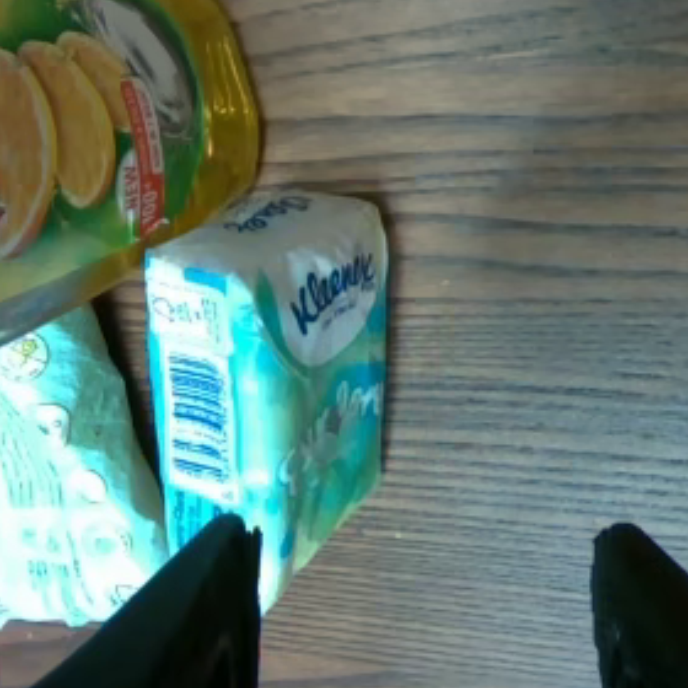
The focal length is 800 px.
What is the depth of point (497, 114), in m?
0.16
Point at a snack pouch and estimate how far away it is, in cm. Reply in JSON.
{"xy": [15, 470], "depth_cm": 20.5}
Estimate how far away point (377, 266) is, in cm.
16.8
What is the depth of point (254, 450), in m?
0.14
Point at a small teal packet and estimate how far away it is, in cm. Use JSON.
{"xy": [271, 281], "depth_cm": 13.6}
